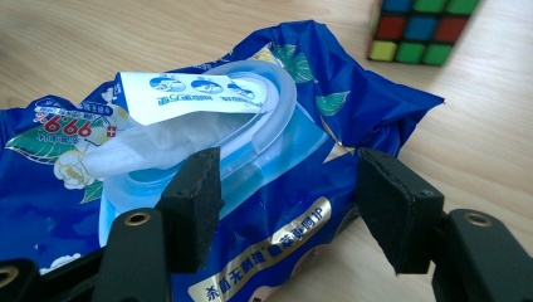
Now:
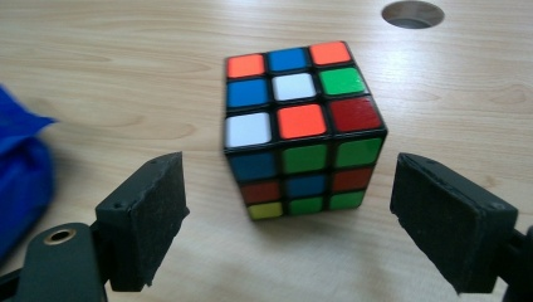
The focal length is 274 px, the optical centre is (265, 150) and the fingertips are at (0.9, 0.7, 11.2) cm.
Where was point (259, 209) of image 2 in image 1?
[380, 47]
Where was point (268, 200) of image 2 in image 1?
[390, 38]
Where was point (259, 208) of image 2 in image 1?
[380, 45]
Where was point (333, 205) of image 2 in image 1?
[427, 58]
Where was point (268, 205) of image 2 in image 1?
[387, 44]
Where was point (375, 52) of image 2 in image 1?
out of view
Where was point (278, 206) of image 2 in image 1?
[392, 48]
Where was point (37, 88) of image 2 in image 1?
out of view
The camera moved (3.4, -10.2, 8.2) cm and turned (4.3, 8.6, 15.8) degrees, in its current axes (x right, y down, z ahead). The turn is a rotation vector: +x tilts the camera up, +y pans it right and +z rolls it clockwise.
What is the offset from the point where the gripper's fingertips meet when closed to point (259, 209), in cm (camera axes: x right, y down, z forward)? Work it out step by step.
In image 1: (380, 47)
Lens distortion: small
With the camera's turn undone = (380, 47) rotated by (-4.3, -8.6, -15.8) degrees = (305, 53)
Disparity in y = 53 - 209 = -156 px
Pixels from centre = 53 - 150 = -97 px
Depth = (focal length * move down - pixels from centre * move ahead) / disparity = (274 * (-10.2) - (-97) * 8.2) / (-156) = (-2794.8 - (-795.4)) / (-156) = -1999.4 / (-156) = 12.8 cm
Right of the camera = (x - centre x) * depth / focal length = (259 - 265) * 12.8 / 274 = -0.3 cm
Down from the camera = (y - centre y) * depth / focal length = (209 - 150) * 12.8 / 274 = 2.8 cm
Offset = (right, down, depth) - fingertips = (-0.3, 2.8, 12.8) - (0.9, 0.7, 11.2) = (-1.2, 2.1, 1.6) cm
Would the fingertips close on that exact spot? no
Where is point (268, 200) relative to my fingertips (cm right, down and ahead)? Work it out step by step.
In image 1: (390, 38)
Lens distortion: small
With the camera's turn undone = (390, 38) rotated by (-4.3, -8.6, -15.8) degrees = (312, 44)
Disparity in y = 44 - 200 = -156 px
Pixels from centre = 44 - 150 = -106 px
Depth = (focal length * move down - pixels from centre * move ahead) / disparity = (274 * (-10.2) - (-106) * 8.2) / (-156) = (-2794.8 - (-869.2)) / (-156) = -1925.6 / (-156) = 12.3 cm
Right of the camera = (x - centre x) * depth / focal length = (268 - 265) * 12.3 / 274 = 0.1 cm
Down from the camera = (y - centre y) * depth / focal length = (200 - 150) * 12.3 / 274 = 2.2 cm
Offset = (right, down, depth) - fingertips = (0.1, 2.2, 12.3) - (0.9, 0.7, 11.2) = (-0.8, 1.5, 1.1) cm
Would the fingertips close on that exact spot? no
